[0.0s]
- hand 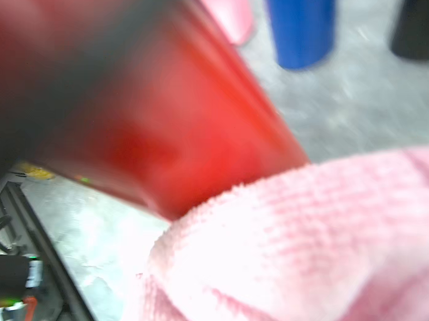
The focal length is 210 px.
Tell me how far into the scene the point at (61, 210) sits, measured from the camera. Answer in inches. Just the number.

13

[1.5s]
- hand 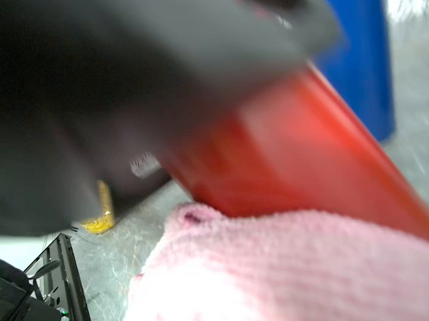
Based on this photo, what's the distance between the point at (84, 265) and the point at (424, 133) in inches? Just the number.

21

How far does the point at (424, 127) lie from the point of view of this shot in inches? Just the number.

10

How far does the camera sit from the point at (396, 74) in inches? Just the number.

13

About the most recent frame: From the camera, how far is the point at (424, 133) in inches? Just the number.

10

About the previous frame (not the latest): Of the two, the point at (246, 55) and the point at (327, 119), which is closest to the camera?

point at (327, 119)

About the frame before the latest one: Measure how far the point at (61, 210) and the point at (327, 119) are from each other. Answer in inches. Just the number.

17

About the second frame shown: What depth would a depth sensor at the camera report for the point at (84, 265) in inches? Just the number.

15

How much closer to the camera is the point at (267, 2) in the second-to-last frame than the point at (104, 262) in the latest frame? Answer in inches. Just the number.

6

